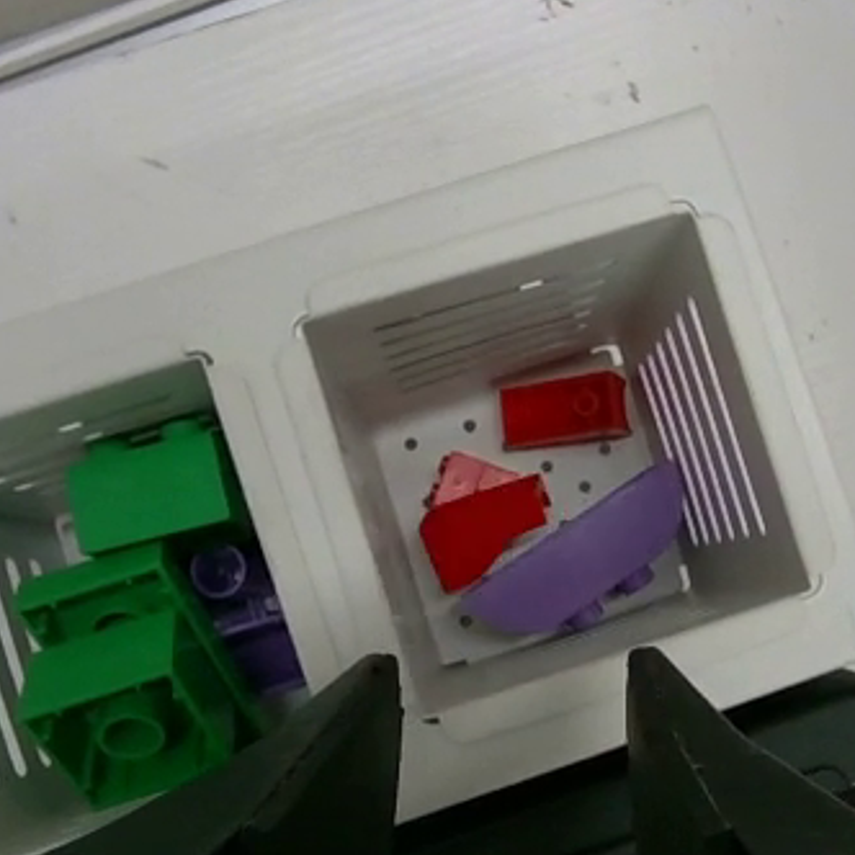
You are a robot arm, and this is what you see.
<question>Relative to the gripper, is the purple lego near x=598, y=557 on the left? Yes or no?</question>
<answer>no</answer>
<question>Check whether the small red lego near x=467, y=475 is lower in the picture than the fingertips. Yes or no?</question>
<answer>no</answer>
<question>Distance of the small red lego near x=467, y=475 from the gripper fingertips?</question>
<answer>13.0 cm</answer>
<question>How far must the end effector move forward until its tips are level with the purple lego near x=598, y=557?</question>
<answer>8.2 cm</answer>
